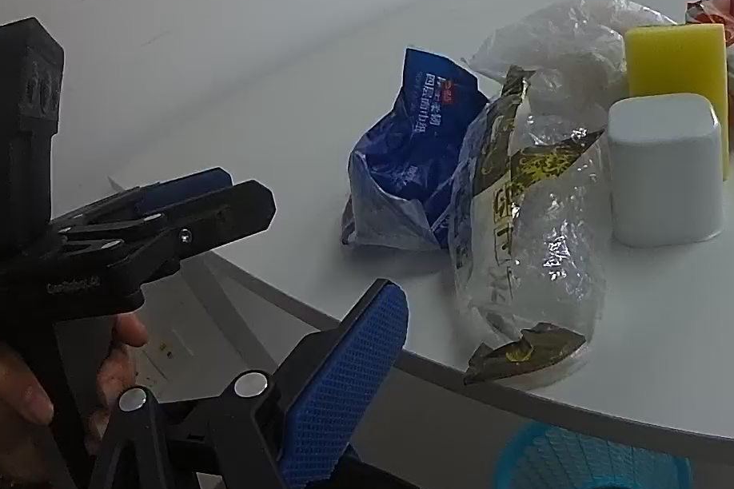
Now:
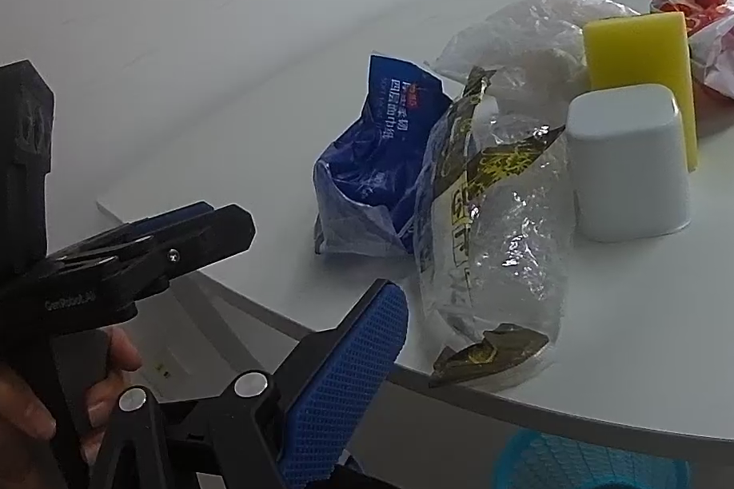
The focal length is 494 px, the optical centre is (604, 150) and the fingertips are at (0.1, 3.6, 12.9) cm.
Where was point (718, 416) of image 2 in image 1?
[733, 416]
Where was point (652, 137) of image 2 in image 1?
[691, 145]
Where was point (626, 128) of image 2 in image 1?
[666, 136]
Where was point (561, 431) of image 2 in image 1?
[589, 430]
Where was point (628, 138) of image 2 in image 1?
[668, 146]
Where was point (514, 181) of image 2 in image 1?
[553, 183]
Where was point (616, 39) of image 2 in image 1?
[658, 48]
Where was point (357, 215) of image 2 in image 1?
[391, 208]
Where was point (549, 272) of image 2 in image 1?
[588, 274]
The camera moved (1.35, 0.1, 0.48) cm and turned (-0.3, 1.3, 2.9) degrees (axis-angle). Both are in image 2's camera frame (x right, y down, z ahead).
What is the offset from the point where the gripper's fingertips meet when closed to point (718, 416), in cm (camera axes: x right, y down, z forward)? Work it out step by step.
In image 1: (733, 416)
Lens distortion: too large to triangulate
Estimated depth ≈ 14.8 cm
Right of the camera ≈ 3.9 cm
Down from the camera ≈ 9.1 cm
Offset = (right, down, depth) − fingertips = (3.9, 9.1, 14.8) − (0.1, 3.6, 12.9) = (3.8, 5.5, 1.9) cm
Between the fingers? no
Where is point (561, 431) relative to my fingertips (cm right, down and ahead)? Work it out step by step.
In image 1: (589, 430)
Lens distortion: too large to triangulate
Estimated depth ≈ 16.4 cm
Right of the camera ≈ -1.6 cm
Down from the camera ≈ 10.7 cm
Offset = (right, down, depth) − fingertips = (-1.6, 10.7, 16.4) − (0.1, 3.6, 12.9) = (-1.7, 7.1, 3.5) cm
Between the fingers? no
